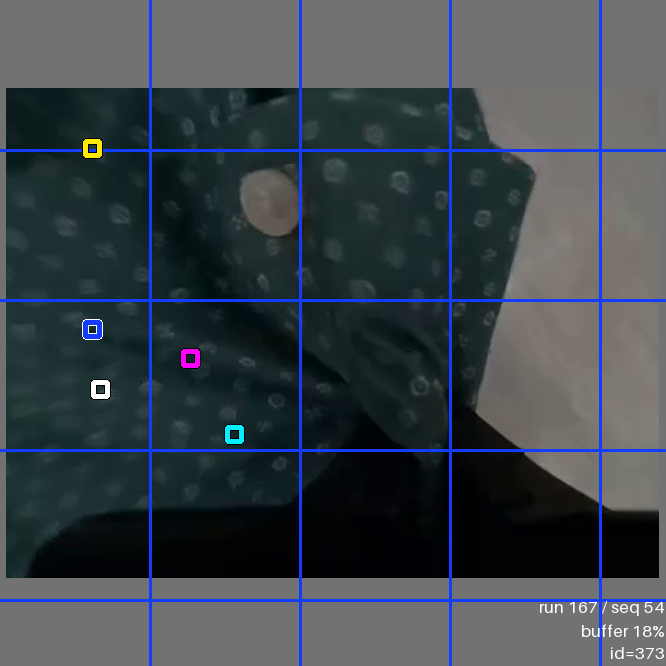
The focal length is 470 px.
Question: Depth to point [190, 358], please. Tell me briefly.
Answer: The camera is separated from point [190, 358] by 14.7 centimetres.

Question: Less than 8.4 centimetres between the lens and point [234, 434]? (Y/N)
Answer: N

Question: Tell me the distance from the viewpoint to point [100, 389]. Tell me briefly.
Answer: In camera coordinates, point [100, 389] has a depth of 15.0 centimetres.

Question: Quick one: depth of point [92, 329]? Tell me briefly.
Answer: Measured from the camera, point [92, 329] is 14.8 centimetres away.

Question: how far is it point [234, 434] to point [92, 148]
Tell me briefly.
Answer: From point [234, 434] to point [92, 148] it is 9.1 centimetres.

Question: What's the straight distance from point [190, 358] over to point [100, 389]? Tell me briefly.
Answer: distance from point [190, 358] to point [100, 389] is roughly 2.9 centimetres

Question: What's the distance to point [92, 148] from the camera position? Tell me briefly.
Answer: From where the picture was taken, point [92, 148] is about 14.1 centimetres away.

